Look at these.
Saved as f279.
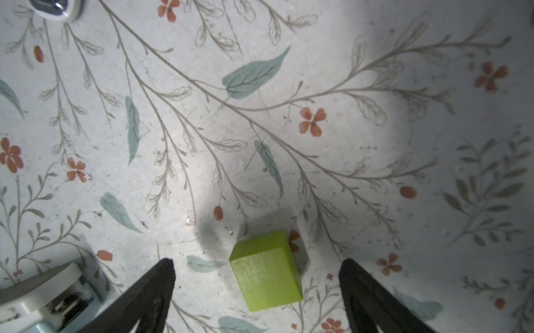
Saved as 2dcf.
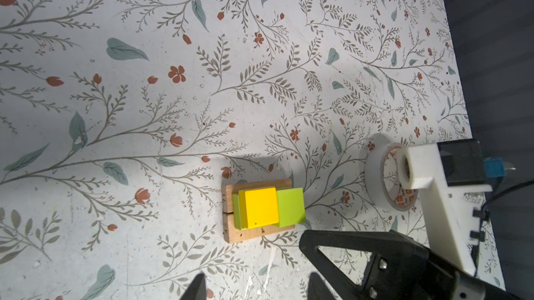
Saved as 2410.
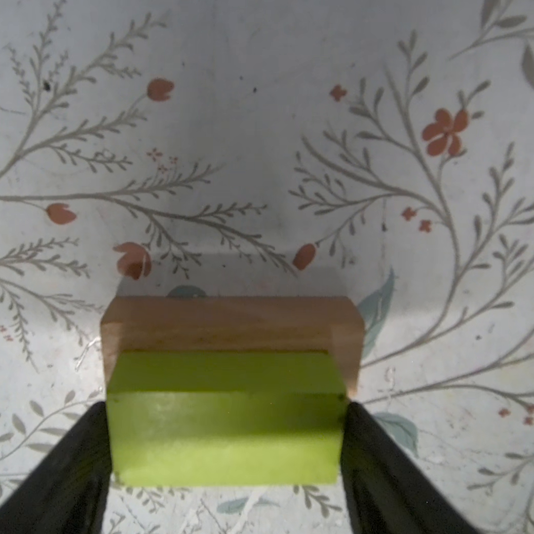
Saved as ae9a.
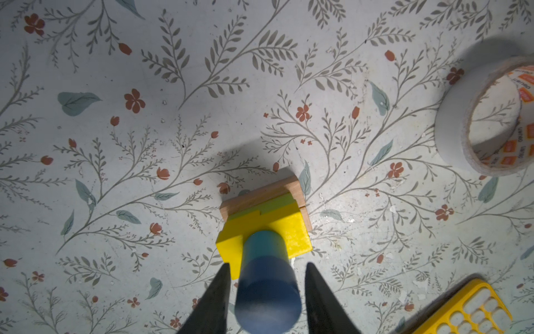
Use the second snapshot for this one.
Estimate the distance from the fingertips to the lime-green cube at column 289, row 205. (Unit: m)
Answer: 0.116 m
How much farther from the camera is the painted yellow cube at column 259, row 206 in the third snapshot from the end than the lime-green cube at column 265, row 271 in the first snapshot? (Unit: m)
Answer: 0.099 m
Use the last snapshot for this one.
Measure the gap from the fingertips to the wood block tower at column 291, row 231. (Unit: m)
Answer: 0.037 m
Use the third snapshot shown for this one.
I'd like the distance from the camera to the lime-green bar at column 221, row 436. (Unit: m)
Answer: 0.087 m
